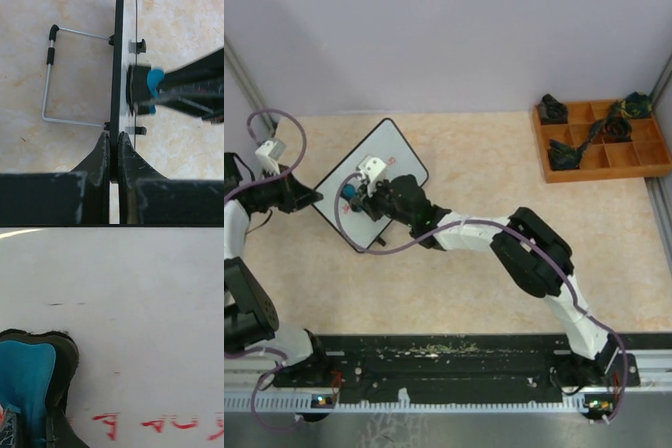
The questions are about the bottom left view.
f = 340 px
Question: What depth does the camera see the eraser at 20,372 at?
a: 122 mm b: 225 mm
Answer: a

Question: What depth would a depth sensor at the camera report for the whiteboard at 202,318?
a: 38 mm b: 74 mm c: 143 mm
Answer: c

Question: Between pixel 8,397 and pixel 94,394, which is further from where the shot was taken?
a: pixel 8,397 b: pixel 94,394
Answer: b

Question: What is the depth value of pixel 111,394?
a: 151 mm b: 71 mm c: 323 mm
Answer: a

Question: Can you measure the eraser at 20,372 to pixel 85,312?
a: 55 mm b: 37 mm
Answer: b

